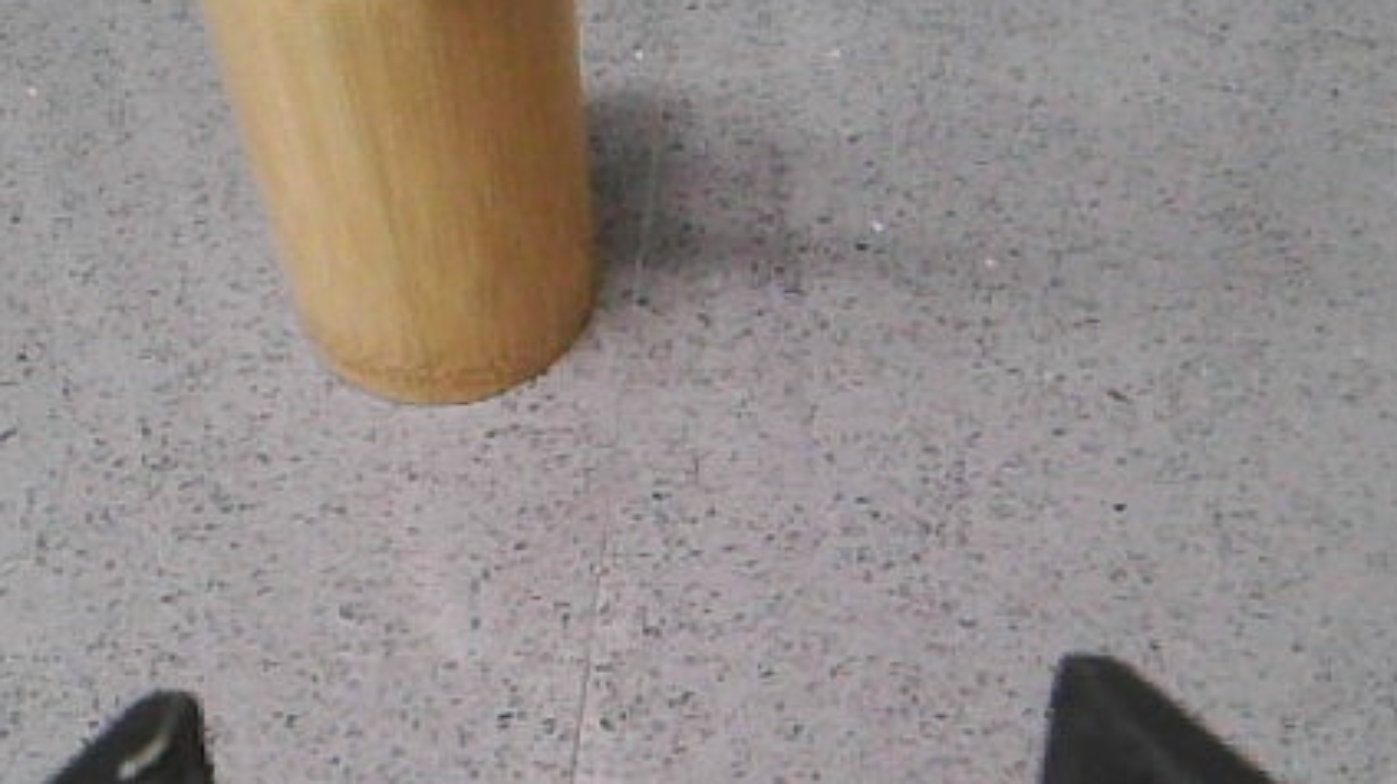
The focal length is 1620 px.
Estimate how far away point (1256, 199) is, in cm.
44.2
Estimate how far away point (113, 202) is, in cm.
46.0
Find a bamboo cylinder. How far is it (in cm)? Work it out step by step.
Pixel: (403, 87)
Endpoints: (244, 134), (574, 30)
Apparent span = sqrt((574 - 244)^2 + (134 - 30)^2) = 346 px
Real span ≈ 7.4 cm
Distance = focal length * real span / apparent span = 1620 * 7.4 / 346 = 34.6 cm
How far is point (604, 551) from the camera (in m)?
0.38
